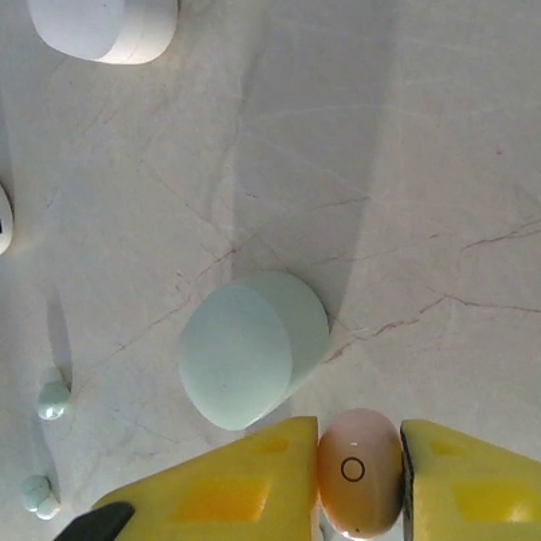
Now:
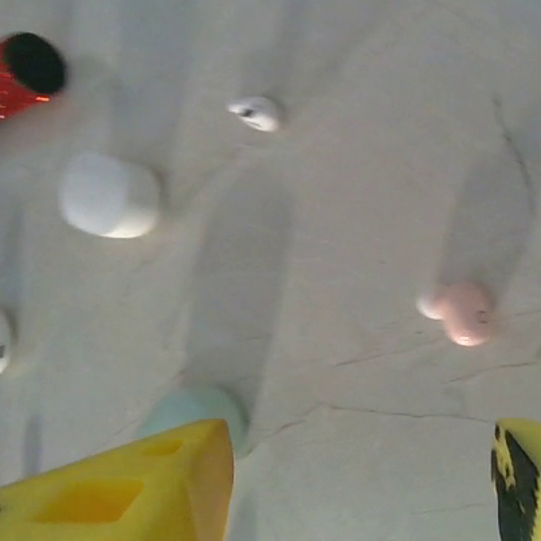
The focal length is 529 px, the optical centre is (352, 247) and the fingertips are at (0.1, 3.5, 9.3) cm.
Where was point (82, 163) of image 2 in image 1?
out of view
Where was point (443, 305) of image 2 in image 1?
out of view
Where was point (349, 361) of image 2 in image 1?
[497, 238]
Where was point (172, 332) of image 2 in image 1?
[214, 197]
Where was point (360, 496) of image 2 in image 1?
[509, 422]
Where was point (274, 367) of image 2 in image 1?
[370, 245]
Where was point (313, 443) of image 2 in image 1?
[434, 350]
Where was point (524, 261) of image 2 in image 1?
out of view
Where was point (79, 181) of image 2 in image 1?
out of view
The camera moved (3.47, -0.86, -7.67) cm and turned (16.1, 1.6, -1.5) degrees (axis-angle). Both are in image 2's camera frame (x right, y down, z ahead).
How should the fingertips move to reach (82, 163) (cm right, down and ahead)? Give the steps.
In image 1: out of view, so can't triangulate
Estimated depth: about 27.1 cm
Right of the camera = (x - centre x) * depth / focal length = (82 - 352) * 27.1 / 529 = -13.8 cm
Down from the camera = (y - centre y) * depth / focal length = (163 - 247) * 27.1 / 529 = -4.3 cm
Offset = (right, down, depth) - fingertips = (-13.8, -4.3, 27.1) - (0.1, 3.5, 9.3) = (-13.9, -7.8, 17.8) cm
Would closing now pinch that exact spot? no
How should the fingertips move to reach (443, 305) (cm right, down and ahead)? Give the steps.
In image 1: out of view, so can't triangulate
Estimated depth: about 18.1 cm
Right of the camera = (x - centre x) * depth / focal length = (443 - 352) * 18.1 / 529 = 3.1 cm
Down from the camera = (y - centre y) * depth / focal length = (305 - 247) * 18.1 / 529 = 2.0 cm
Offset = (right, down, depth) - fingertips = (3.1, 2.0, 18.1) - (0.1, 3.5, 9.3) = (3.0, -1.5, 8.8) cm
Would closing now pinch that exact spot? no
